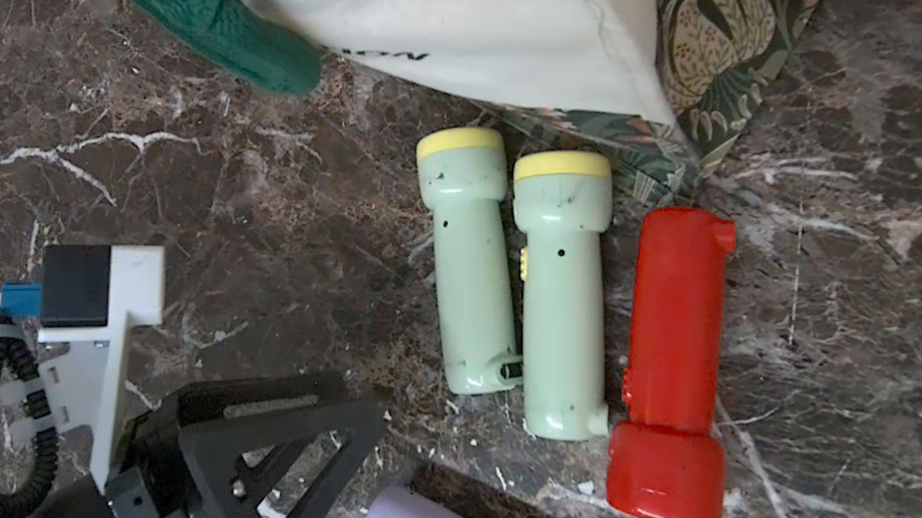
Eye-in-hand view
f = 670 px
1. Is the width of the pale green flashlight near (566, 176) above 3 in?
No
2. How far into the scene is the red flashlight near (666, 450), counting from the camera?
10.5 in
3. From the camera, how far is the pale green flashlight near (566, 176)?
11.8 in
